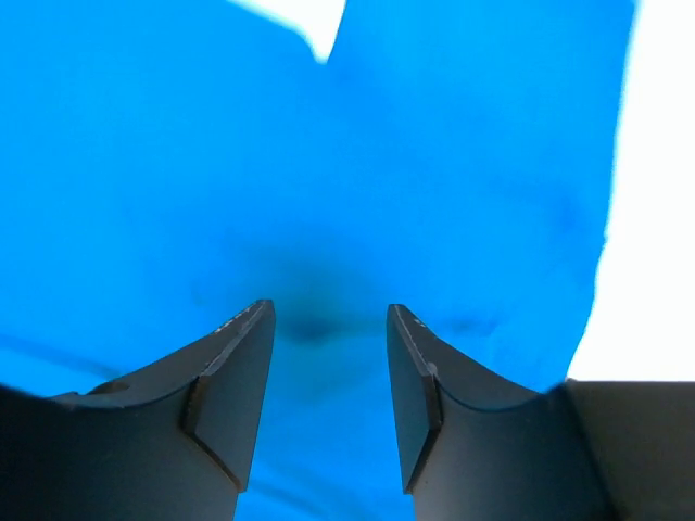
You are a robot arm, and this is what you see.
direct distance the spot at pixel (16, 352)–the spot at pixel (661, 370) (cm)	44.9
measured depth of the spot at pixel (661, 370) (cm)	31.3
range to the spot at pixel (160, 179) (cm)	24.8
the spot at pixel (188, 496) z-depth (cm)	6.4
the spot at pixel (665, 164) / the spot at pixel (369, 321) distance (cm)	21.5
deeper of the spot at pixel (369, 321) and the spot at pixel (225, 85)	spot at pixel (369, 321)
